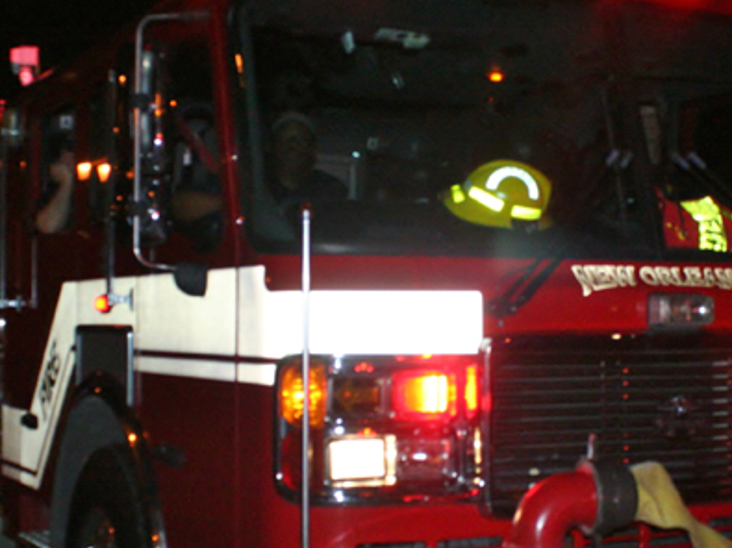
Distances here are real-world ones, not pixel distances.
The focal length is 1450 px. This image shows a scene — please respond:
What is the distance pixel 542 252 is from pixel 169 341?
131 centimetres

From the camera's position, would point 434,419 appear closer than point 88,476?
Yes

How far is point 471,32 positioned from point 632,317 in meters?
1.07

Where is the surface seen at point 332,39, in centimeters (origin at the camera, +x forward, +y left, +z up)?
(456, 10, 73)

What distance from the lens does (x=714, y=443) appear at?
450cm

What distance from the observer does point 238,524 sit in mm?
4305

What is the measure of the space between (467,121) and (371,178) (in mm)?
383

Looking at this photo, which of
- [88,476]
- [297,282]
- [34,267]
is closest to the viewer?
[297,282]

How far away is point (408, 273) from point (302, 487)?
72 centimetres

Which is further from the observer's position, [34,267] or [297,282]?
[34,267]

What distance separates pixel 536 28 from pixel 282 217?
1.14m

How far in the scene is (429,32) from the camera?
4649mm

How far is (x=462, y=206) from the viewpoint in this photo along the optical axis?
4508 mm

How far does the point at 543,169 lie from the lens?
15.3ft

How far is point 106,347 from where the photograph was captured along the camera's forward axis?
543cm

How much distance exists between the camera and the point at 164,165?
14.8 feet

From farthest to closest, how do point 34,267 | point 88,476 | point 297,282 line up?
point 34,267, point 88,476, point 297,282

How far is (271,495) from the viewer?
13.6 ft

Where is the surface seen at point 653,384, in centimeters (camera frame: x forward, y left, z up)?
(442, -89, -34)

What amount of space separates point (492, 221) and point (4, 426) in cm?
312

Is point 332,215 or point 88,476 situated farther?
point 88,476

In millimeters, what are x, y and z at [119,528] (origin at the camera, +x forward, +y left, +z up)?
(4980, 829, -861)

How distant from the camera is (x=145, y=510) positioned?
188 inches
